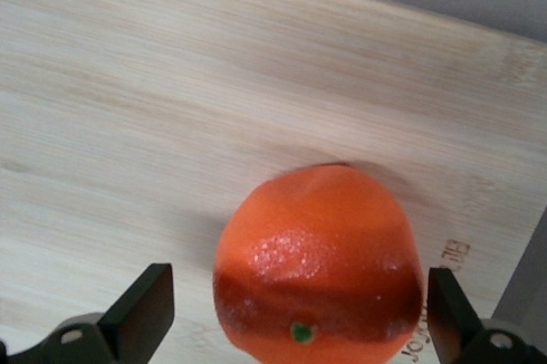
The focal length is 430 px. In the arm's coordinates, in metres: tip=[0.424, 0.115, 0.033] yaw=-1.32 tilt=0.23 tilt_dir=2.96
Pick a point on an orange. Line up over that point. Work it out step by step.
Orange: at (318, 270)
Spot straight below the gripper: (301, 291)
Gap right in the picture ≈ 0.010 m
Gap up in the picture ≈ 0.028 m
Picture right, in the arm's axes = (cos(yaw), sin(yaw)) = (cos(-1.32), sin(-1.32)) = (0.248, -0.969)
Picture up, in the arm's axes = (-sin(yaw), cos(yaw)) = (0.969, 0.248)
Move = gap right · picture right + gap up · picture up = 0.010 · (0.248, -0.969) + 0.028 · (0.969, 0.248) = (0.030, -0.003) m
Goal = tip + move = (0.424, 0.115) + (0.030, -0.003) = (0.454, 0.112) m
Length of the move = √(0.030² + (-0.003)²) = 0.030 m
Lined up before moving (within 0.02 m)? 0.030 ≥ 0.02, so no
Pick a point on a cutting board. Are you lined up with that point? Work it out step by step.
Cutting board: at (150, 78)
Spot straight below the gripper: (301, 291)
Gap right in the picture ≈ -0.061 m
Gap up in the picture ≈ 0.077 m
Picture right, in the arm's axes = (cos(yaw), sin(yaw)) = (cos(-1.32), sin(-1.32)) = (0.248, -0.969)
Picture up, in the arm's axes = (-sin(yaw), cos(yaw)) = (0.969, 0.248)
Move = gap right · picture right + gap up · picture up = -0.061 · (0.248, -0.969) + 0.077 · (0.969, 0.248) = (0.059, 0.078) m
Goal = tip + move = (0.424, 0.115) + (0.059, 0.078) = (0.483, 0.193) m
Length of the move = √(0.059² + 0.078²) = 0.098 m
Lined up (within 0.02 m)? 0.098 ≥ 0.02, so no
